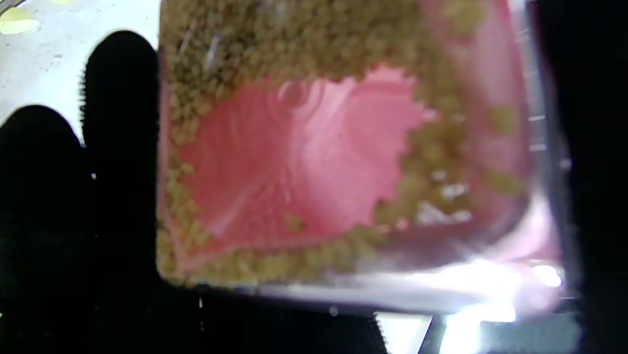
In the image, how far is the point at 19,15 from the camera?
0.454m

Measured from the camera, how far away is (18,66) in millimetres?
451

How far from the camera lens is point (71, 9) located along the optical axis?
496mm

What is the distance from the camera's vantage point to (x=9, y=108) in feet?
1.454
